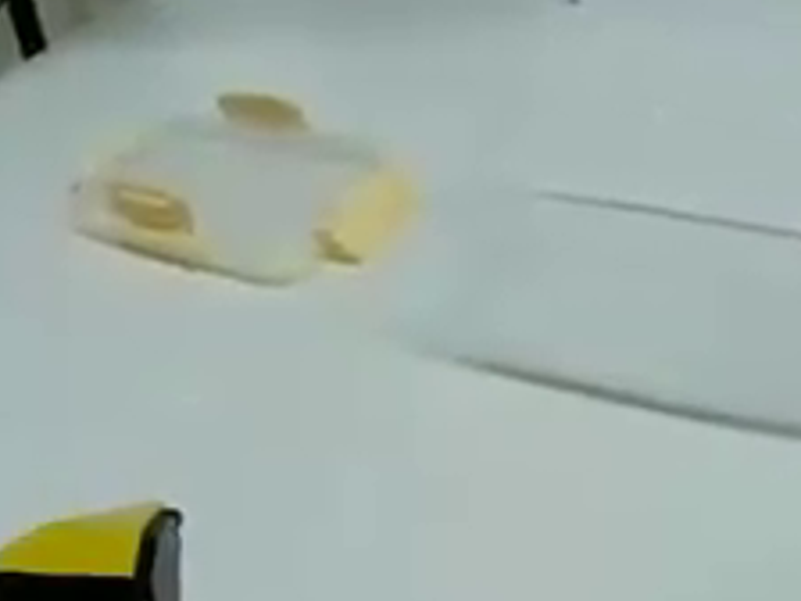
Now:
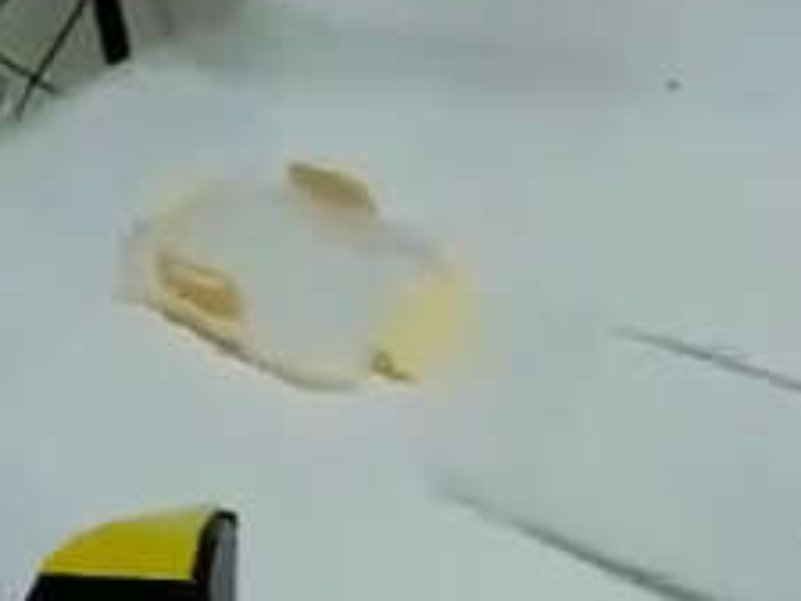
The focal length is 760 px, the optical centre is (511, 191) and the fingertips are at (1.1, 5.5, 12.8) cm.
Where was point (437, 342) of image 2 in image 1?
[382, 225]
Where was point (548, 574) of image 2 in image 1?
[520, 403]
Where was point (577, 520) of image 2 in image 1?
[537, 356]
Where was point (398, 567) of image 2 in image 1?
[372, 419]
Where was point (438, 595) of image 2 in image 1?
[414, 437]
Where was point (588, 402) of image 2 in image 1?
[531, 257]
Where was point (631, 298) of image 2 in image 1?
[559, 171]
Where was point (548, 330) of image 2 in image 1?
[485, 205]
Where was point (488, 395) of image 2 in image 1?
[436, 263]
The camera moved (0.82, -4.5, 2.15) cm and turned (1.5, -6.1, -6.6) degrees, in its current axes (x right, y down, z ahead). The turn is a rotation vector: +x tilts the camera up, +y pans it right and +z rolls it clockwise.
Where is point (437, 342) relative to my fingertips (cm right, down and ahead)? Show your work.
Same point in image 1: (382, 225)
Lens distortion: small
Corrected for the turn = (382, 225) rotated by (-1.5, 6.1, 6.6) degrees = (460, 234)
Shift in y = 234 − 342 = -108 px
Pixels from centre = 234 − 191 = 43 px
Depth = (focal length × move down − pixels from centre × move ahead) / shift = (760 × (-4.5) − 43 × 2.15) / (-108) = (-3420 − 92.45) / (-108) = -3512.45 / (-108) = 32.5 cm
Right of the camera = (x − centre x) × depth / focal length = (437 − 511) × 32.5 / 760 = -3.2 cm
Down from the camera = (y − centre y) × depth / focal length = (342 − 191) × 32.5 / 760 = 6.5 cm
From the fingertips = (right, down, depth) − fingertips = (-3.2, 6.5, 32.5) − (1.1, 5.5, 12.8) = (-4.3, 1.0, 19.7) cm
Would closing now pinch that exact spot? no
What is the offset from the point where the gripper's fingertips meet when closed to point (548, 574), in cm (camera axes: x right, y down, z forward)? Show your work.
Same point in image 1: (520, 403)
Lens distortion: too large to triangulate
Estimated depth ≈ 22.8 cm
Right of the camera ≈ 1.2 cm
Down from the camera ≈ 12.6 cm
From the fingertips = (right, down, depth) − fingertips = (1.2, 12.6, 22.8) − (1.1, 5.5, 12.8) = (0.1, 7.1, 10.0) cm
Would closing now pinch that exact spot? no
